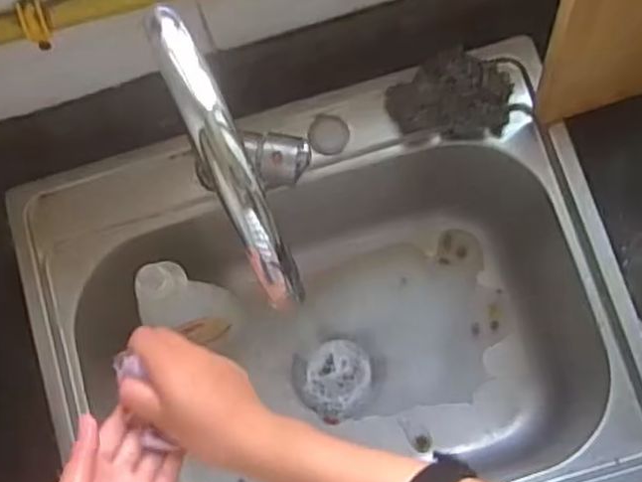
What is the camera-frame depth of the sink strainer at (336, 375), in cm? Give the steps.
Edges: (336, 338), (336, 422)
True size parallel to the image plane ≈ 10.0 cm
Size in pixels = 422 − 338 = 84 px
Focal length ≈ 710 px
Depth = focal length × true size ÷ size in pixels = 710 × 10.0 ÷ 84 = 84.5 cm
